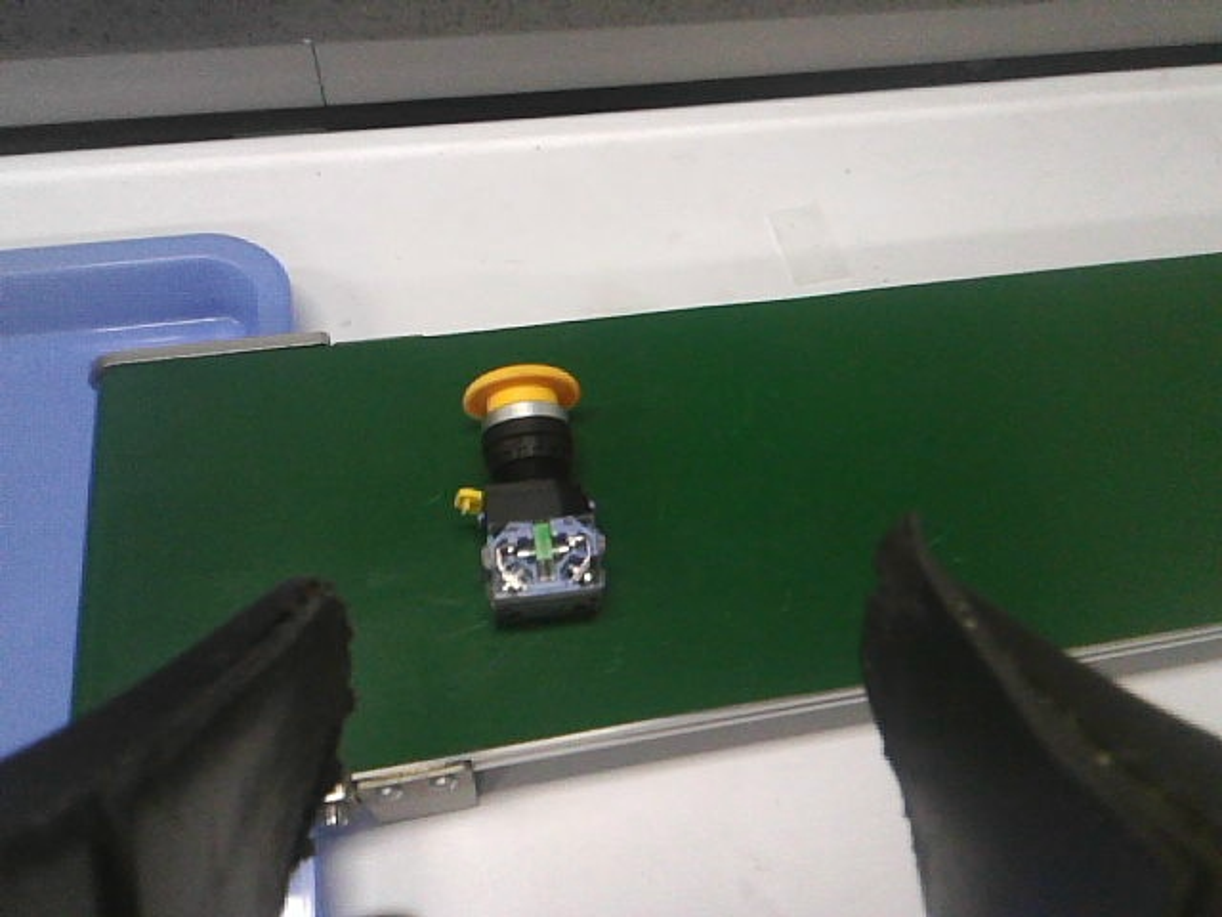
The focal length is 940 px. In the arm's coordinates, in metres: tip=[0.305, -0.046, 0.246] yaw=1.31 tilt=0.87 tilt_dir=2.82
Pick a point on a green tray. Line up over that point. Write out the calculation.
Green tray: pixel (1037, 411)
Spot straight below the gripper: (541, 840)
Error right in the picture ≈ 0.162 m
Error up in the picture ≈ 0.136 m
Picture right, in the arm's axes = (cos(yaw), sin(yaw)) = (cos(1.31), sin(1.31)) = (0.258, 0.966)
Picture up, in the arm's axes = (-sin(yaw), cos(yaw)) = (-0.966, 0.258)
Move = error right * picture right + error up * picture up = 0.162 * (0.258, 0.966) + 0.136 * (-0.966, 0.258) = (-0.090, 0.192) m
New position = tip + move = (0.305, -0.046) + (-0.090, 0.192) = (0.215, 0.146) m
Distance to move = sqrt((-0.090)^2 + 0.192^2) = 0.212 m
Already lined up (within 0.02 m)? 0.212 >= 0.02, so no
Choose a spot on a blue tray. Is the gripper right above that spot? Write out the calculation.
Blue tray: pixel (79, 304)
Spot straight below the gripper: (541, 840)
Error right in the picture ≈ -0.192 m
Error up in the picture ≈ 0.191 m
Picture right, in the arm's axes = (cos(yaw), sin(yaw)) = (cos(1.31), sin(1.31)) = (0.258, 0.966)
Picture up, in the arm's axes = (-sin(yaw), cos(yaw)) = (-0.966, 0.258)
Move = error right * picture right + error up * picture up = -0.192 * (0.258, 0.966) + 0.191 * (-0.966, 0.258) = (-0.234, -0.136) m
New position = tip + move = (0.305, -0.046) + (-0.234, -0.136) = (0.071, -0.182) m
Distance to move = sqrt((-0.234)^2 + (-0.136)^2) = 0.271 m
Lined up (within 0.02 m)? 0.271 >= 0.02, so no
